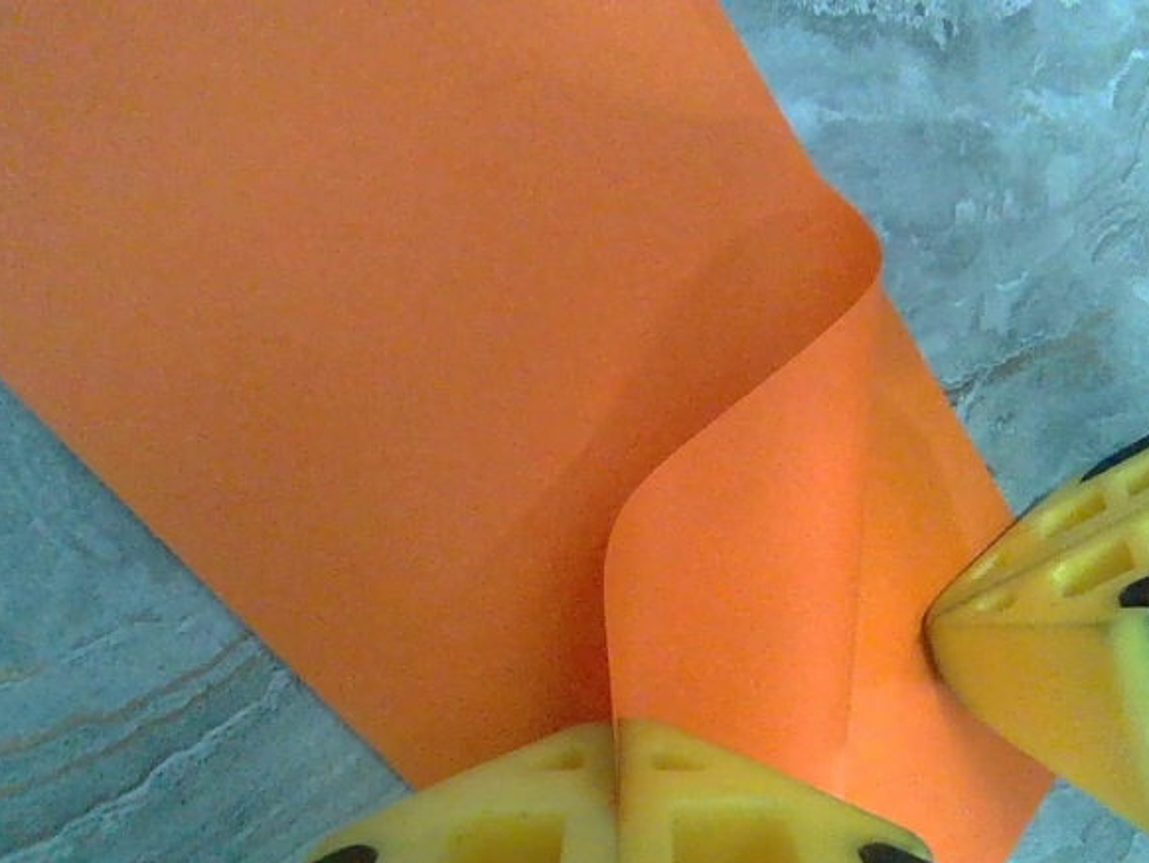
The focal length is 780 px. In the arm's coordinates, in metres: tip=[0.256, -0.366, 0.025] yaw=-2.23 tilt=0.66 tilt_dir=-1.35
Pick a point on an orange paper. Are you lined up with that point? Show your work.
Orange paper: at (376, 287)
Spot straight below the gripper: (584, 747)
Offset right in the image ≈ -0.027 m
Offset up in the image ≈ 0.058 m
Image right, in the arm's axes = (cos(yaw), sin(yaw)) = (cos(-2.23), sin(-2.23)) = (-0.612, -0.790)
Image up, in the arm's axes = (-sin(yaw), cos(yaw)) = (0.790, -0.612)
Move = offset right × image right + offset up × image up = -0.027 × (-0.612, -0.790) + 0.058 × (0.790, -0.612) = (0.062, -0.014) m
Goal = tip + move = (0.256, -0.366) + (0.062, -0.014) = (0.318, -0.380) m
Length of the move = √(0.062² + (-0.014)²) = 0.064 m
Lined up (within 0.02 m)? 0.064 ≥ 0.02, so no
